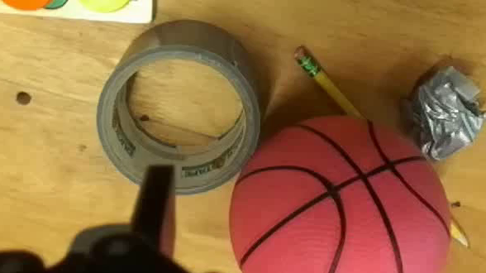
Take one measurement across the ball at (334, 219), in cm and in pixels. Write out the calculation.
True size ≈ 11.2 cm
Edges: (230, 229), (450, 210)
Apparent size = √((450 - 230)² + (229 - 210)²) = 221 px
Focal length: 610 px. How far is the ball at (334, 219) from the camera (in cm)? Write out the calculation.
Distance = focal length · true size / apparent size = 610 · 11.2 / 221 = 30.9 cm
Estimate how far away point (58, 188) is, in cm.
40.9
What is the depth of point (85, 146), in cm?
39.5
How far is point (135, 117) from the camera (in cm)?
38.4
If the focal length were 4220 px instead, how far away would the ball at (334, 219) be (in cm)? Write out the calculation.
Distance = focal length · true size / apparent size = 4220 · 11.2 / 221 = 213.9 cm
